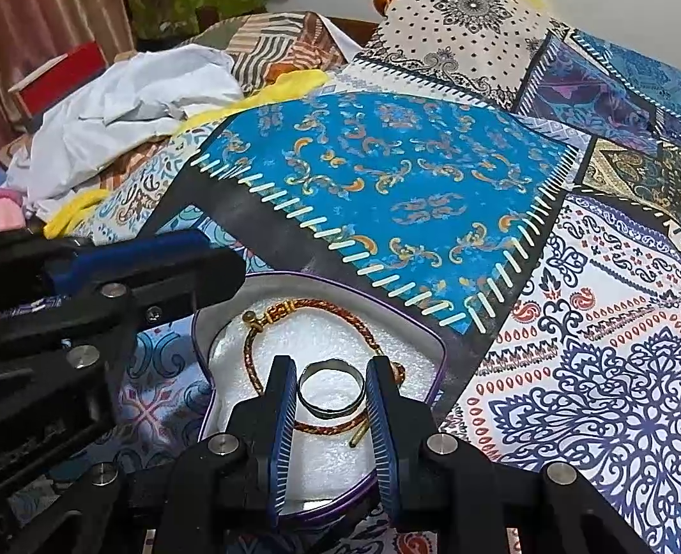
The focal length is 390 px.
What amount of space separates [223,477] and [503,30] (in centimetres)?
56.5

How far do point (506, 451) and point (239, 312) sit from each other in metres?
0.12

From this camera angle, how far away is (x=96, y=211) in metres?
0.28

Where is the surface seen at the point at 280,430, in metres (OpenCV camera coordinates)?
(-0.014, 0.035, 0.086)

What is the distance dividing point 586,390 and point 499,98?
1.233ft

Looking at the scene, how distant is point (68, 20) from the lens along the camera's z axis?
105.5 cm

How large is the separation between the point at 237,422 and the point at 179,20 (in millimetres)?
1547

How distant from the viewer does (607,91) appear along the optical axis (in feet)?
1.37

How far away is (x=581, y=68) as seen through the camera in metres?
0.42

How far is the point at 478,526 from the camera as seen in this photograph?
5.4 cm

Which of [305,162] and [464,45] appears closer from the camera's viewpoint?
[305,162]

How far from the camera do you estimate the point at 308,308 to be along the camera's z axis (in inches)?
6.49

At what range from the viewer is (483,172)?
24.4 cm

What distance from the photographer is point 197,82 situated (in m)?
0.69

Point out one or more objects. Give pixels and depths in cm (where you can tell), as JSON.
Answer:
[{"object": "braided red-gold bracelet", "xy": [312, 314]}, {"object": "patchwork bedspread", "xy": [625, 361], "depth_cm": 14.8}, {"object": "heart-shaped tray", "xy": [418, 333], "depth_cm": 14.9}, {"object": "silver ring", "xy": [329, 388]}]

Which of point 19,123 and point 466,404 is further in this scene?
point 19,123

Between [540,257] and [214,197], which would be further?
[214,197]

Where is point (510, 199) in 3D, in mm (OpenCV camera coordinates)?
(107, -48, 228)
